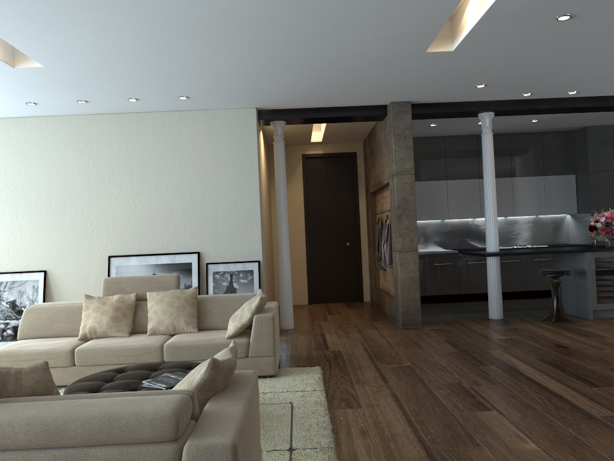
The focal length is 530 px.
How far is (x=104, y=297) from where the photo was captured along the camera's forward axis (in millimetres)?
5346

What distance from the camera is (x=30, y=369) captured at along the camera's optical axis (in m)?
2.14

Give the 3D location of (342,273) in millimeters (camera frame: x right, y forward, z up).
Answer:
(671, 10000, -806)

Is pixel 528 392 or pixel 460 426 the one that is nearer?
pixel 460 426

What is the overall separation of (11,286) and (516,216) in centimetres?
851

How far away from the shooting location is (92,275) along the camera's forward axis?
693 centimetres

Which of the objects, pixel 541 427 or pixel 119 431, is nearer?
pixel 119 431

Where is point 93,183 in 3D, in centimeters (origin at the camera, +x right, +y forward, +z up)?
(-278, 694, 61)

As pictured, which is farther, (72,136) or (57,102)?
(72,136)

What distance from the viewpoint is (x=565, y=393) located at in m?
4.02

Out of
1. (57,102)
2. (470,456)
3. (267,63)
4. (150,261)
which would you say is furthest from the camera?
(150,261)

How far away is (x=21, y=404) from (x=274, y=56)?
3.93 meters

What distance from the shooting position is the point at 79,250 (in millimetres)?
6927

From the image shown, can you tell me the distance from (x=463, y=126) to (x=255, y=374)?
24.0ft

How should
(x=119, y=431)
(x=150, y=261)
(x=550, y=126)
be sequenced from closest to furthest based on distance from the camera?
(x=119, y=431) → (x=150, y=261) → (x=550, y=126)

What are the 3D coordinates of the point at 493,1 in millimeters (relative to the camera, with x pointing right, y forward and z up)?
(1427, 4063, 1748)

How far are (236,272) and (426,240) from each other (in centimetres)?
450

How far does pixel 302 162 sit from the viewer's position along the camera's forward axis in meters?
9.91

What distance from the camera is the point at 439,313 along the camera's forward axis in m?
8.16

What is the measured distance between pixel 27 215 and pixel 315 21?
4.77m

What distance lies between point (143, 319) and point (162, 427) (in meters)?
3.67

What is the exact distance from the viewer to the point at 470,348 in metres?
5.68

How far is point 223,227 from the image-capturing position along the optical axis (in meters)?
6.97
